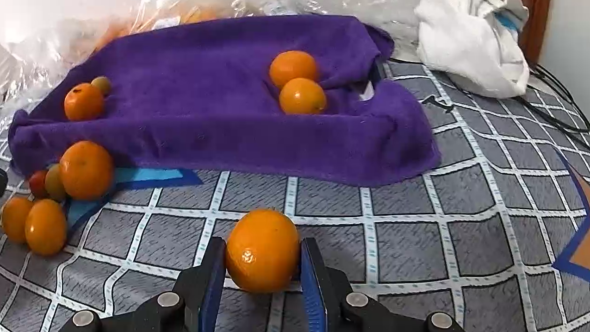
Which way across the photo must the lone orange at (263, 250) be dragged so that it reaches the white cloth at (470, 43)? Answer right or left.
right
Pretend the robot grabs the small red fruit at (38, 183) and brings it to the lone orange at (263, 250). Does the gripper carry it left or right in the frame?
right
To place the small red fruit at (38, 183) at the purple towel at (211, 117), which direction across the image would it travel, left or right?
right
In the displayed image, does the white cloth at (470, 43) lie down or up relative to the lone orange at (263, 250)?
up
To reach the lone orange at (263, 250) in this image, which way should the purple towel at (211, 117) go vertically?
down
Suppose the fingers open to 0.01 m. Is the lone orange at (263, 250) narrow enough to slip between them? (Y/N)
N
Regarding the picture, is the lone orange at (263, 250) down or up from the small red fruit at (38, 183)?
down
